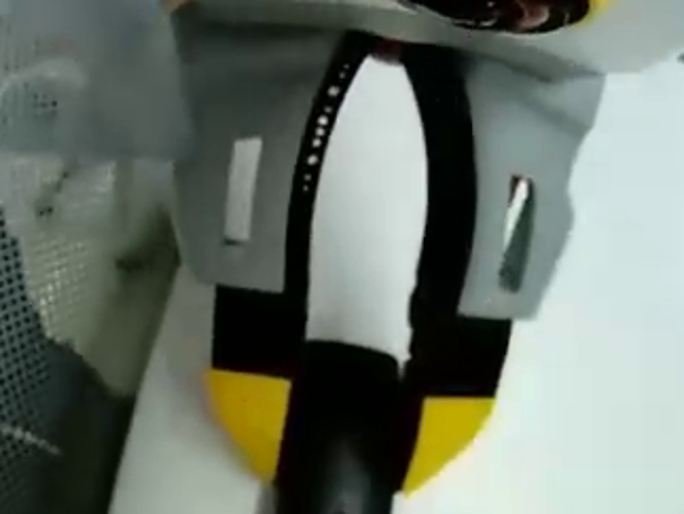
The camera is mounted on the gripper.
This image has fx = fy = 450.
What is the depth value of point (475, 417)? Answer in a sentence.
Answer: Measured from the camera, point (475, 417) is 12.3cm away.
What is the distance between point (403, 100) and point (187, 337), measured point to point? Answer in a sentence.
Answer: The distance from point (403, 100) to point (187, 337) is 19.4cm.
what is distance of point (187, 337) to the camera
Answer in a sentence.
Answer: Point (187, 337) appears at a camera distance of 16.1cm.
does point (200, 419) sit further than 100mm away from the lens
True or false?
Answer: true
